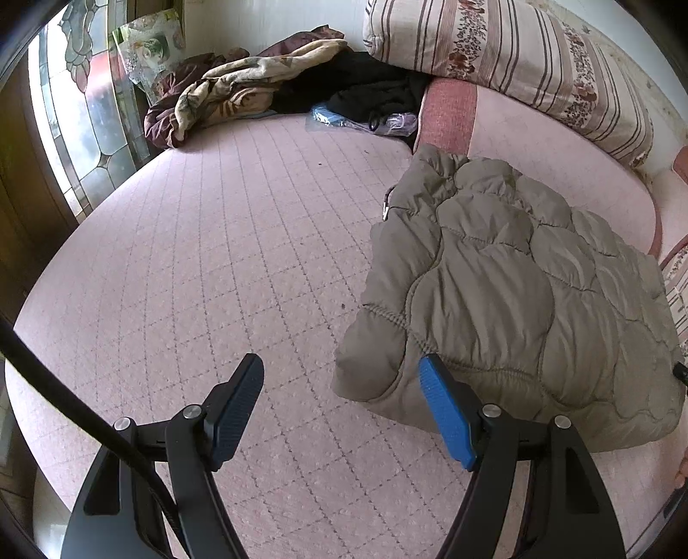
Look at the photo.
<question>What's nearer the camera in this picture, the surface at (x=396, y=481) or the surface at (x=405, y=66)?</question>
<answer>The surface at (x=396, y=481).</answer>
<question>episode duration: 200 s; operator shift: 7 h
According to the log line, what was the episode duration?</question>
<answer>The episode duration was 200 seconds.</answer>
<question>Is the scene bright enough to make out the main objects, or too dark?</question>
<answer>Bright enough</answer>
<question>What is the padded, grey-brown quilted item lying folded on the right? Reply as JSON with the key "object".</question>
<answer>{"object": "puffy jacket"}</answer>
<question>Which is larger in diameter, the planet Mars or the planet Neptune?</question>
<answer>Neptune</answer>
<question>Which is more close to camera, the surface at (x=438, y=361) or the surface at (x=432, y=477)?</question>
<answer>The surface at (x=438, y=361).</answer>
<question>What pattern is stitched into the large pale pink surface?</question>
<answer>It has a quilted grid of diamond shapes.</answer>
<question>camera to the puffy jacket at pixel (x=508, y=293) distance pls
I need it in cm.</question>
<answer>15.4 centimeters.</answer>
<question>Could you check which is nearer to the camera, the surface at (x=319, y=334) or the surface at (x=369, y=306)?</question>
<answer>The surface at (x=369, y=306).</answer>
